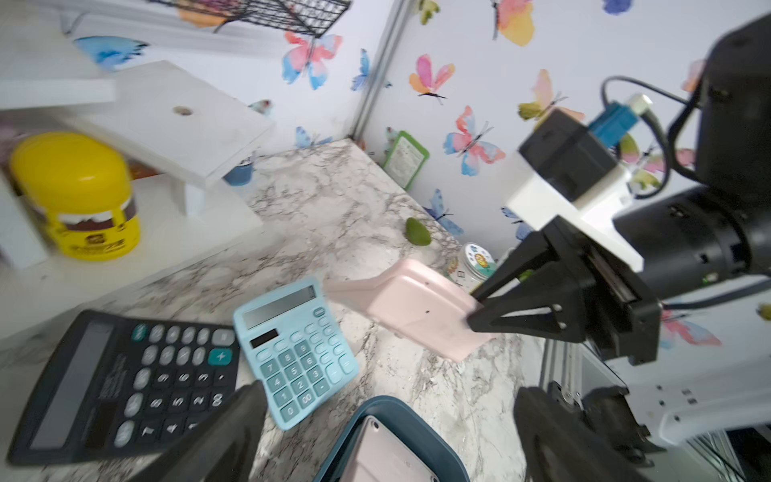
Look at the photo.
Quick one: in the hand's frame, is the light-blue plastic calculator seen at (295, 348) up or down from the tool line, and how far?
175 millimetres down
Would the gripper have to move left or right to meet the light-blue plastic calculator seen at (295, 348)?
left
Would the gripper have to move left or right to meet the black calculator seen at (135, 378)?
left
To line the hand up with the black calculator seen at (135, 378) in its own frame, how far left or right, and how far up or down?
244 millimetres left / 135 millimetres down
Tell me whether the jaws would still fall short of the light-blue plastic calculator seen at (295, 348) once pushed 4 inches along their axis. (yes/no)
yes
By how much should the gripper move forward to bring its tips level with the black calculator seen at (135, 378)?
115 millimetres
